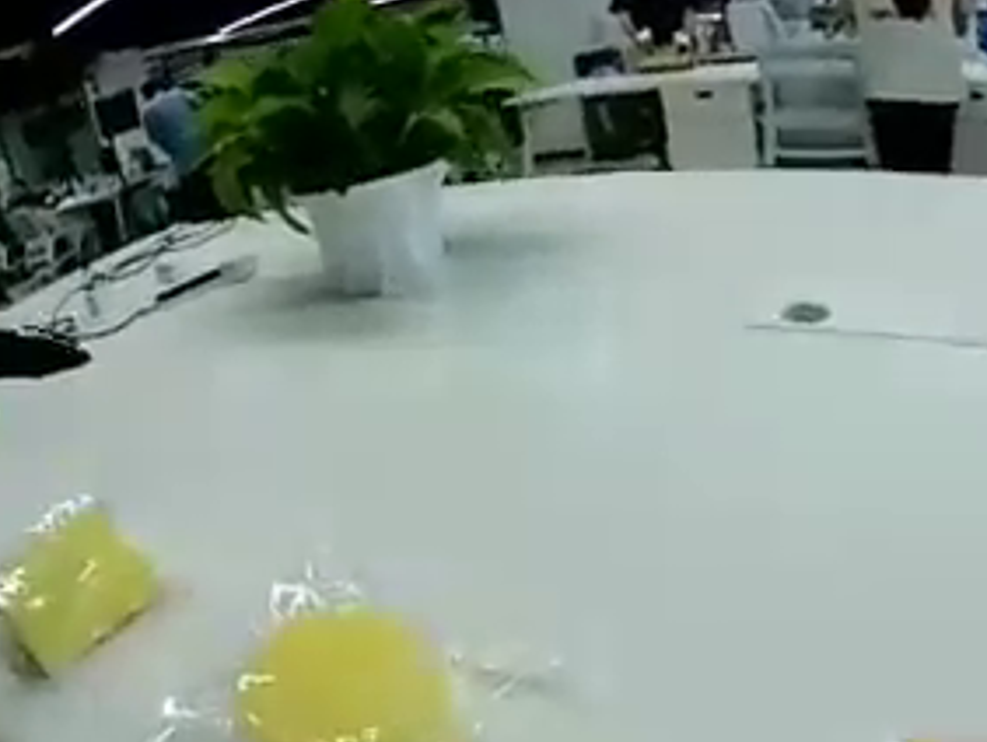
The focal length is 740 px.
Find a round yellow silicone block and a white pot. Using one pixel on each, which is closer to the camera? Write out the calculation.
Round yellow silicone block: pixel (348, 712), depth ≈ 24.4 cm
White pot: pixel (379, 232), depth ≈ 75.0 cm
Comparison: 24.4 < 75.0
Answer: round yellow silicone block
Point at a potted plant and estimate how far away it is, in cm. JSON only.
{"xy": [341, 169], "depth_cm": 71.4}
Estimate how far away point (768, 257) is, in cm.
68.7
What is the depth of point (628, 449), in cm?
43.1
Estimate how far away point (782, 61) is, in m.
2.847
